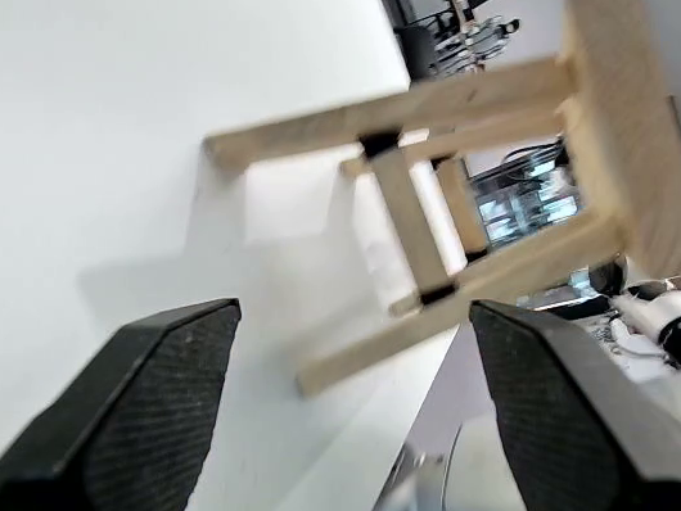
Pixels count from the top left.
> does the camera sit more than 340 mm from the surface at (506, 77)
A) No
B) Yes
A
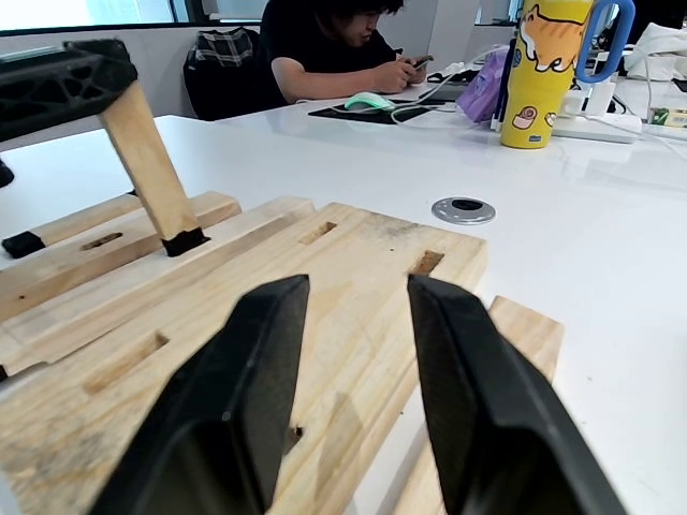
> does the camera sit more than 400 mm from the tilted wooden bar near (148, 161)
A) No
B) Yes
A
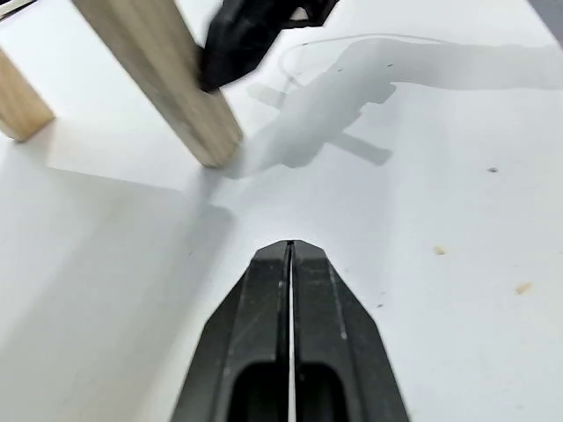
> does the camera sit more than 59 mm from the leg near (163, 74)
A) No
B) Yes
B
